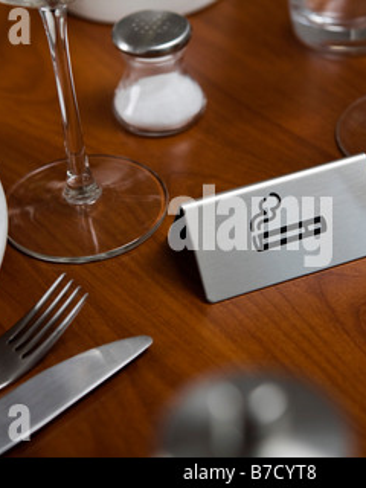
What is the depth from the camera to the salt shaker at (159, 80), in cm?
57.5
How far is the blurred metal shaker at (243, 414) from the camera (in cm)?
39.7
